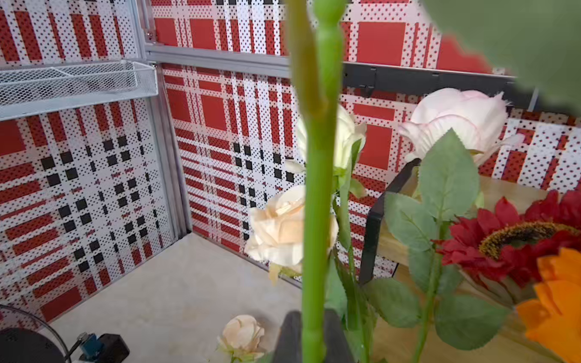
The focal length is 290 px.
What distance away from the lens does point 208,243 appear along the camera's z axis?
0.80 metres

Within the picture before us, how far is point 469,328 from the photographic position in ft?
0.63

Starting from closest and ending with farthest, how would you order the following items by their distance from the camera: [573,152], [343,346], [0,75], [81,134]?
[343,346], [573,152], [0,75], [81,134]

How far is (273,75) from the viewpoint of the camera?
1.618 ft

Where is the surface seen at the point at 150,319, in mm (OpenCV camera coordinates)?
(-277, 256, 603)

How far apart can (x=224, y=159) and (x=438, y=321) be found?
57.5 cm

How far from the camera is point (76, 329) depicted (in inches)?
23.15

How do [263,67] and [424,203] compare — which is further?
[263,67]

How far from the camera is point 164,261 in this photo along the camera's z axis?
2.454ft

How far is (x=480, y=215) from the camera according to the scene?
16.8cm

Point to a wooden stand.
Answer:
[518,194]

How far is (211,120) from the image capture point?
666 mm

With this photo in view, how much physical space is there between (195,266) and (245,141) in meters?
0.32

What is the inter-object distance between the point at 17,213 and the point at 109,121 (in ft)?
0.74

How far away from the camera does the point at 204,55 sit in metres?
0.56

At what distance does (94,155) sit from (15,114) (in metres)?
0.19

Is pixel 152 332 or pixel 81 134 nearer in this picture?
pixel 152 332

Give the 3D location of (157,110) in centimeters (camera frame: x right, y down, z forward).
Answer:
(-32.0, -16.4, 71.5)
